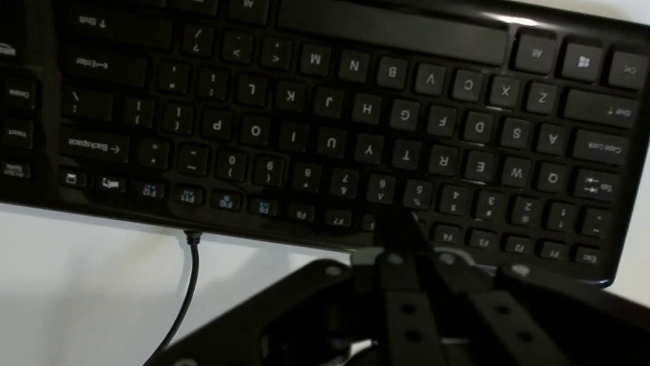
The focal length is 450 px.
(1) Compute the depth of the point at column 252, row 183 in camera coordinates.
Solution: roughly 22.4 cm
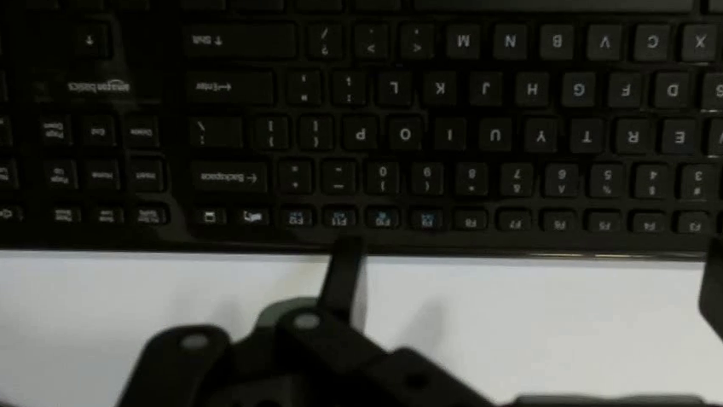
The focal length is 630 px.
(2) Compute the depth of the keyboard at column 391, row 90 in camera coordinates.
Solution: roughly 25.9 cm
